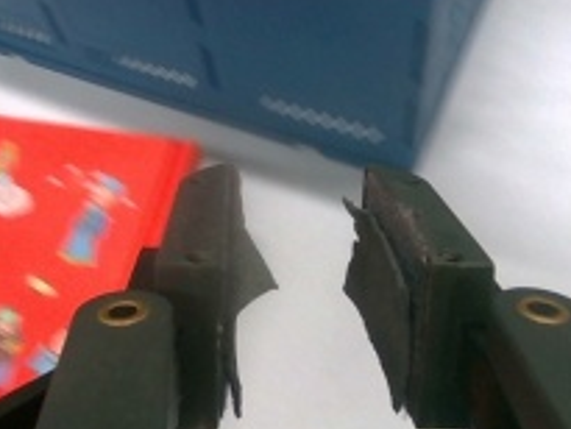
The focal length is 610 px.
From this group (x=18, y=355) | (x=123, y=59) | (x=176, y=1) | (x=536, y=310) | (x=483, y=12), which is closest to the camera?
(x=536, y=310)

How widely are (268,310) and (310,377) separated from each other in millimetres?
28

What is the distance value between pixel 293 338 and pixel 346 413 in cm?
3.1

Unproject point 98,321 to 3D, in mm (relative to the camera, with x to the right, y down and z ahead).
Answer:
(-21, 12, 69)

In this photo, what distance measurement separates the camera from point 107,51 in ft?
0.856

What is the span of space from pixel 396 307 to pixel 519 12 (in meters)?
0.247

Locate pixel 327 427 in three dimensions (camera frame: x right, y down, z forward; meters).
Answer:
(0.013, 0.069, 0.203)

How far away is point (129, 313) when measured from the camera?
0.238ft

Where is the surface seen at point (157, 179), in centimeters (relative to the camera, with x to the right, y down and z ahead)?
(-4.4, -1.2, 20.2)

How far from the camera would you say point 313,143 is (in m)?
0.251

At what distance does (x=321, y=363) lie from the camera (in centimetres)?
21.3

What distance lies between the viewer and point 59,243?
0.633ft

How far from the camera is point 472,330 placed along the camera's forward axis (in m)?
0.079

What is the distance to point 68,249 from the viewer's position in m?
0.192

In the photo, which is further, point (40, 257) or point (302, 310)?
point (302, 310)

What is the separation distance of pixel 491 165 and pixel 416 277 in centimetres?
18.0

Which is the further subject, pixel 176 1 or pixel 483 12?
pixel 483 12

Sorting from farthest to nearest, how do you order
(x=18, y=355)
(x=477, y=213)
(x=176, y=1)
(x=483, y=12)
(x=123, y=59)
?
1. (x=483, y=12)
2. (x=123, y=59)
3. (x=477, y=213)
4. (x=176, y=1)
5. (x=18, y=355)

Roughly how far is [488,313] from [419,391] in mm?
15

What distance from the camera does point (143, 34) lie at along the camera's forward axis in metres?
0.238

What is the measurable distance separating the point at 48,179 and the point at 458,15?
0.158 m

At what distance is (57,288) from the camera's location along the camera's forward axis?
18.6 cm

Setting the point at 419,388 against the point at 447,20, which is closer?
the point at 419,388
